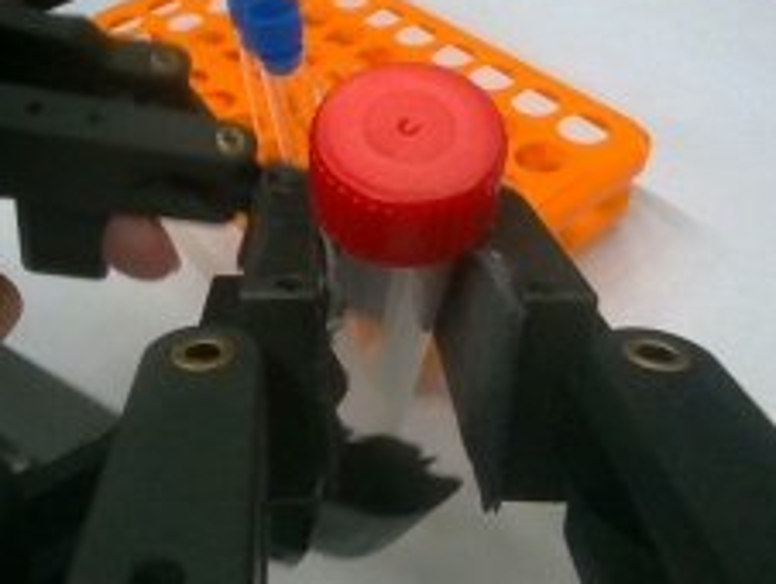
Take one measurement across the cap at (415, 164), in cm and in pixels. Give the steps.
True size ≈ 1.7 cm
Edges: (310, 164), (503, 164)
Size in the image = 503 − 310 = 193 px
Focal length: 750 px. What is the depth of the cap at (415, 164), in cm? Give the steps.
Depth = focal length × true size / size in the image = 750 × 1.7 / 193 = 6.6 cm
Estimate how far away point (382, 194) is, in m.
0.063
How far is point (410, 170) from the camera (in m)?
0.065
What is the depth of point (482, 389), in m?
0.078
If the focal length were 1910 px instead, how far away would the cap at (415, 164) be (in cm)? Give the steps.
Depth = focal length × true size / size in the image = 1910 × 1.7 / 193 = 16.8 cm
